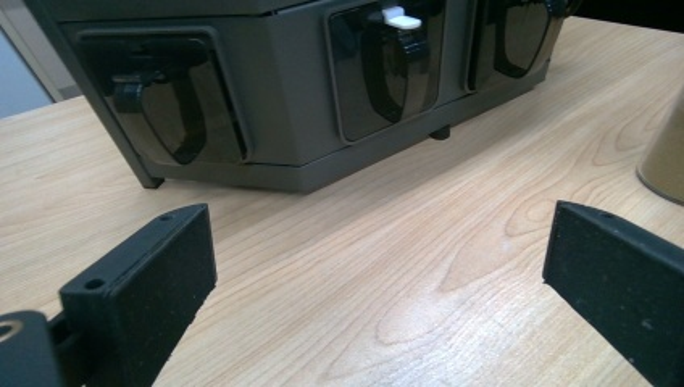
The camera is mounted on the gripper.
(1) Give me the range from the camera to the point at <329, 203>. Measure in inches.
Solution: 9.4 in, roughly.
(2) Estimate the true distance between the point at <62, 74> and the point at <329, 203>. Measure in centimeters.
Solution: Roughly 150.5 cm.
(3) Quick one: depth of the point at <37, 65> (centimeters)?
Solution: 121.0 cm or so.
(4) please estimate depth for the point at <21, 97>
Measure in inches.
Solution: I'd say 47.6 in.
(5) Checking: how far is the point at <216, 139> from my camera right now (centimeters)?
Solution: Looks like 21.2 cm.
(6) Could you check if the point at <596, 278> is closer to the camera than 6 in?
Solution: yes
